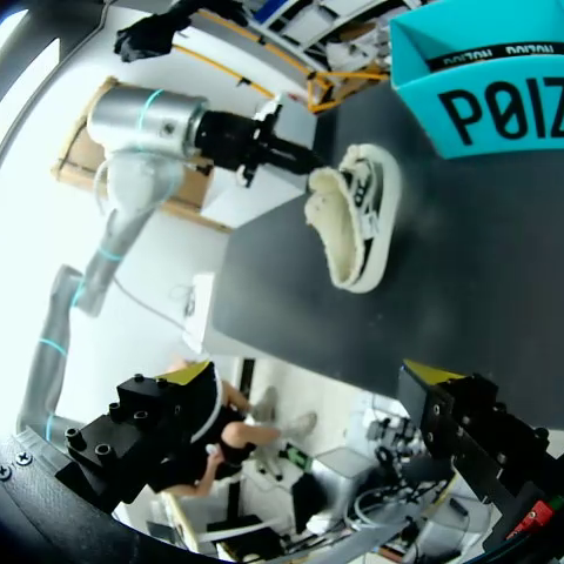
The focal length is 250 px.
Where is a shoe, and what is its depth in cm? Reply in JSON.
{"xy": [353, 202], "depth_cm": 31.3}
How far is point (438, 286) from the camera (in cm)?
29.5
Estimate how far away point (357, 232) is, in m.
0.327
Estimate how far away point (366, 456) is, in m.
0.892
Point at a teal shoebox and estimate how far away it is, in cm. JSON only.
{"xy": [481, 99], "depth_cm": 17.7}
